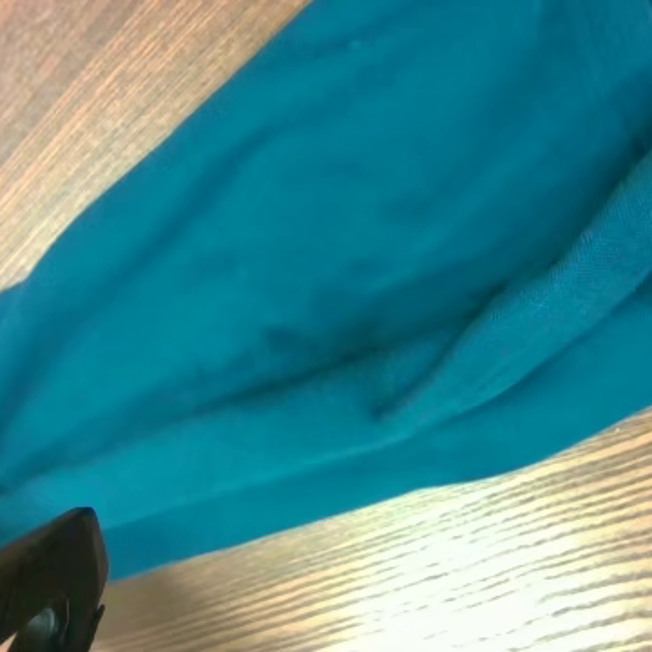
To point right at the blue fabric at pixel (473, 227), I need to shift 0.03 meters right and 0.01 meters up.
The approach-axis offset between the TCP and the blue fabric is 0.15 meters.
